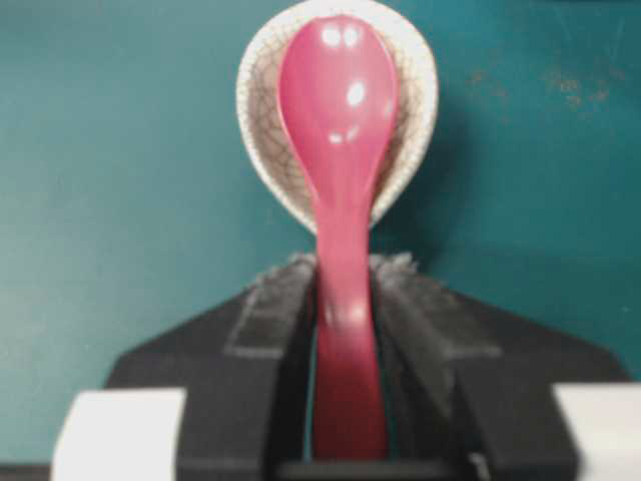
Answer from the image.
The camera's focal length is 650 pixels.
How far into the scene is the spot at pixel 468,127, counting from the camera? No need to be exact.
9 inches.

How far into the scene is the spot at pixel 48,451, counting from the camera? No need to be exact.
7 inches.

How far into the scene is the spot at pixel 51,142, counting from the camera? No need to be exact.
9 inches.

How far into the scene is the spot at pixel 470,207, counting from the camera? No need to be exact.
8 inches.

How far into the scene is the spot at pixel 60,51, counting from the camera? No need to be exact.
10 inches.

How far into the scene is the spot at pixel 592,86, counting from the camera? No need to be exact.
9 inches.

